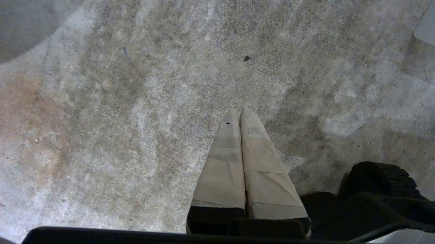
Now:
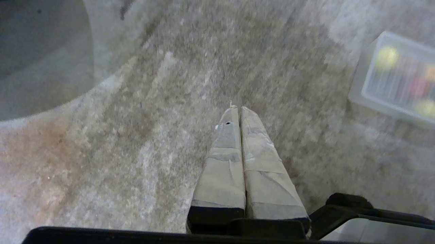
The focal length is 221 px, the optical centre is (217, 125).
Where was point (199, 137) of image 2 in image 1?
[203, 92]
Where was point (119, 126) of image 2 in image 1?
[102, 80]
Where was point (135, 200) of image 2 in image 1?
[134, 163]
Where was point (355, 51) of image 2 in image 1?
out of view
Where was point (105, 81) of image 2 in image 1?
[72, 18]
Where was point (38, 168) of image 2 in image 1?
[22, 130]
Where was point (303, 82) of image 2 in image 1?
[352, 11]
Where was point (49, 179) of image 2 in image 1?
[37, 141]
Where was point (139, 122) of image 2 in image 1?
[126, 74]
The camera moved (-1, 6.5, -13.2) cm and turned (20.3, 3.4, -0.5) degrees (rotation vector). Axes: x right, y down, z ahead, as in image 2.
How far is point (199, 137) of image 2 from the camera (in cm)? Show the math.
Match in image 1: (203, 92)
Lens distortion: small
With the camera's turn undone = (203, 92) rotated by (-20.3, -3.4, 0.5) degrees = (189, 171)
Parallax in y = 171 − 137 = 34 px
Pixels from centre = 171 − 125 = 46 px
Depth = (focal length × move down − pixels from centre × move ahead) / parallax = (221 × 6.5 − 46 × (-13.2)) / 34 = (1436.5 − (-607.2)) / 34 = 2043.7 / 34 = 60.1 cm
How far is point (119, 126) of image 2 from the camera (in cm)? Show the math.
Match in image 1: (102, 80)
Lens distortion: small
With the camera's turn undone = (102, 80) rotated by (-20.3, -3.4, 0.5) degrees = (86, 158)
Parallax in x = 86 − 119 = -33 px
Pixels from centre = 86 − 217 = -131 px
Depth = (focal length × move right − pixels from centre × move ahead) / parallax = (221 × (-1) − (-131) × (-13.2)) / (-33) = (-221 − 1729.2) / (-33) = -1950.2 / (-33) = 59.1 cm
